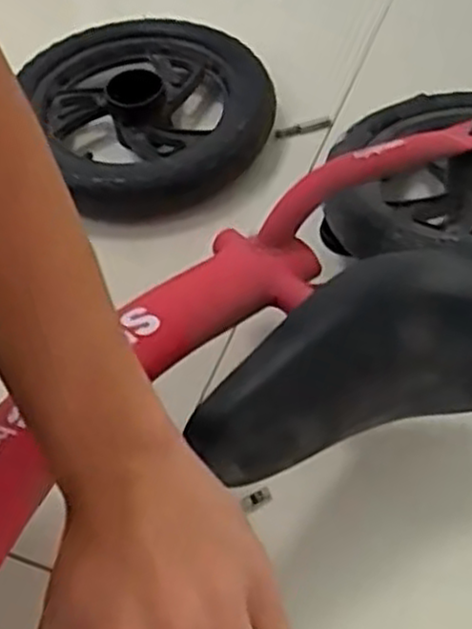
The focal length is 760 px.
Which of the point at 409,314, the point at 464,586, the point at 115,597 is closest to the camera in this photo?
the point at 115,597

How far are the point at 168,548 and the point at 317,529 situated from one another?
22.8cm

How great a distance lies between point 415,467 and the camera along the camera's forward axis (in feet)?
1.78

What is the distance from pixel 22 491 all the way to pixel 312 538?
0.20m

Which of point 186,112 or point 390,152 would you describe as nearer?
point 390,152

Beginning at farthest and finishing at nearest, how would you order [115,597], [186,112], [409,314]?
[186,112], [409,314], [115,597]

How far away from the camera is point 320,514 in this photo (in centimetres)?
52.6

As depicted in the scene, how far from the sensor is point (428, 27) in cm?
98.6

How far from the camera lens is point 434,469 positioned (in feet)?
1.77

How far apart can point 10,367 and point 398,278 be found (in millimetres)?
222

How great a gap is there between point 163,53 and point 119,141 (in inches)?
4.40

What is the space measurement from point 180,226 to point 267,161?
5.05 inches

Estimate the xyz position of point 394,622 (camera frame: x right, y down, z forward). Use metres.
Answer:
(0.100, 0.190, 0.485)

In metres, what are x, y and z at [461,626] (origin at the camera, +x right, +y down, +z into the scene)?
(0.141, 0.193, 0.481)

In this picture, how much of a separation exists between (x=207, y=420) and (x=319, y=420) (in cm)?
6.2

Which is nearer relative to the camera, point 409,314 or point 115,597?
point 115,597

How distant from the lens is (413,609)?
48.9 centimetres

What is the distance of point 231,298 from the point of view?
1.727 feet

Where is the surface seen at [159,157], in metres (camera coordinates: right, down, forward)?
(-0.071, -0.149, 0.713)

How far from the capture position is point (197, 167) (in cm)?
69.5

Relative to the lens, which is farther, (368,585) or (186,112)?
(186,112)

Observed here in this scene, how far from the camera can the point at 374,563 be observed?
1.664 ft

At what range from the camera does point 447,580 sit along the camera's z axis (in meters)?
0.50
